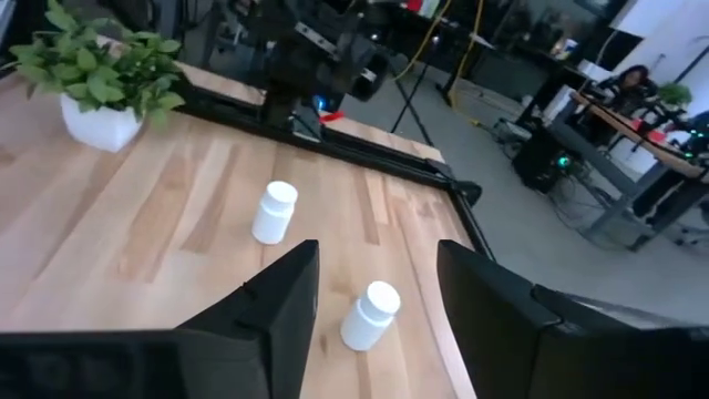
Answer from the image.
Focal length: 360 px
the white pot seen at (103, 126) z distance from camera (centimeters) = 42.1
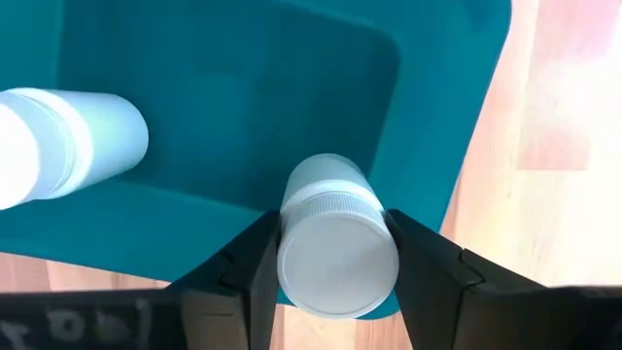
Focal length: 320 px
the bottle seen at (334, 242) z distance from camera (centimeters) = 8.6
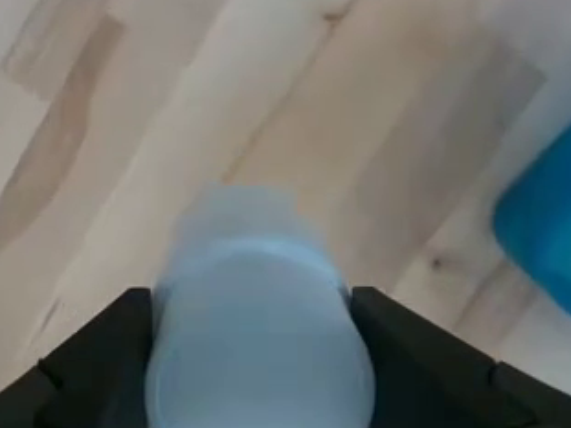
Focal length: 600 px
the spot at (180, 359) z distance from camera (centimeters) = 8.6
